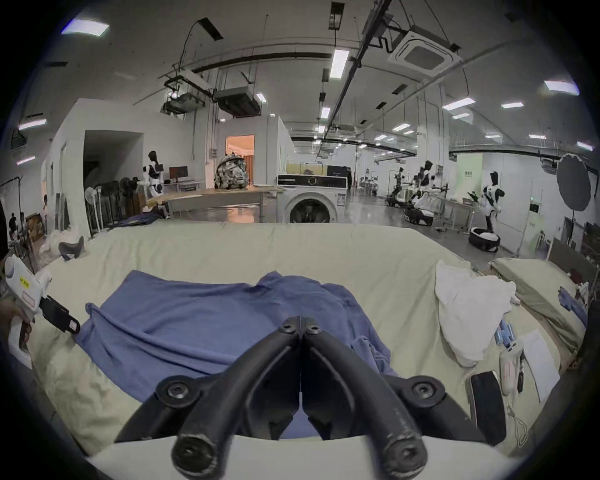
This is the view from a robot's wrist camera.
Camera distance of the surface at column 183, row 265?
0.48 metres
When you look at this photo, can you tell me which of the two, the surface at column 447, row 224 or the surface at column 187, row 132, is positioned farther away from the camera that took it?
the surface at column 187, row 132
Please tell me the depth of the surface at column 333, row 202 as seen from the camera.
1.47 metres
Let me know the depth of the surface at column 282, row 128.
6.05 metres
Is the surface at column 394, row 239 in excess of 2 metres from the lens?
no
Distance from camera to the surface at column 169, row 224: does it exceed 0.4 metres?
yes
